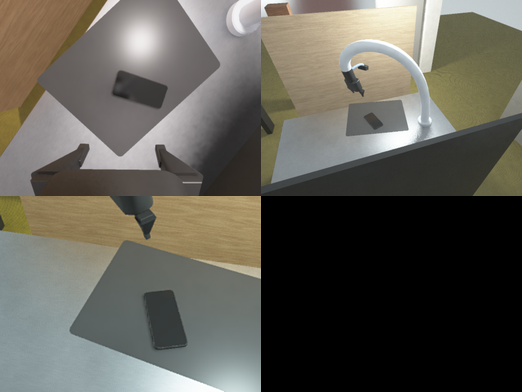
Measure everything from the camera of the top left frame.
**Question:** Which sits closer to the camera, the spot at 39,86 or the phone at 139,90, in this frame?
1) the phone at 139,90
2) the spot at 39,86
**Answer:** 1

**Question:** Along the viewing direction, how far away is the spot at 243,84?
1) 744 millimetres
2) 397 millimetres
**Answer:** 2

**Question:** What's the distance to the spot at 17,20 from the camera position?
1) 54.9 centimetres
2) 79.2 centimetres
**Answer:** 1

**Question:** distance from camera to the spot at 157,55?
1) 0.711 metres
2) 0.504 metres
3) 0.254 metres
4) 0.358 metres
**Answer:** 4

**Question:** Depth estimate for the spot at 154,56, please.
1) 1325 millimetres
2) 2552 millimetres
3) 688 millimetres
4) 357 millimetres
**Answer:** 4

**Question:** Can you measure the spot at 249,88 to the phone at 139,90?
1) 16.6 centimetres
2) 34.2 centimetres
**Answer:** 2

